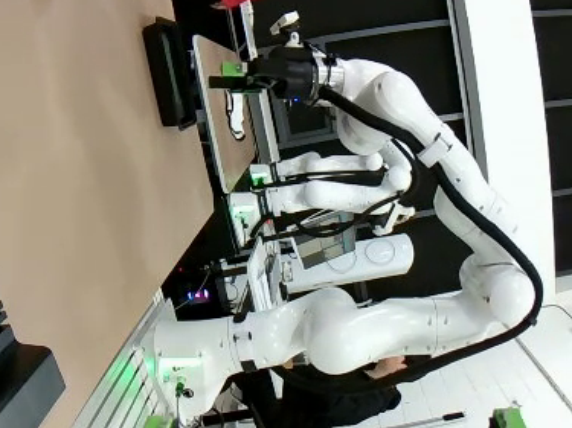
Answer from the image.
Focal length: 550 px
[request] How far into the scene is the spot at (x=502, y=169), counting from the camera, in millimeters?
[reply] 4615 millimeters, roughly.
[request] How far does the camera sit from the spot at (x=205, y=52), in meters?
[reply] Around 2.056 meters.
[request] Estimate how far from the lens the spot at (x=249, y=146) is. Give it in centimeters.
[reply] Close to 276.9 centimeters.
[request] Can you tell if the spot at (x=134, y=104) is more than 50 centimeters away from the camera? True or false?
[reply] True.
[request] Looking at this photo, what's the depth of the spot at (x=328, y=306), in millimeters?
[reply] 991 millimeters, roughly.
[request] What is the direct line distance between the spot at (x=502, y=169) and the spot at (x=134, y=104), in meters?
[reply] Straight line: 4.420 meters.
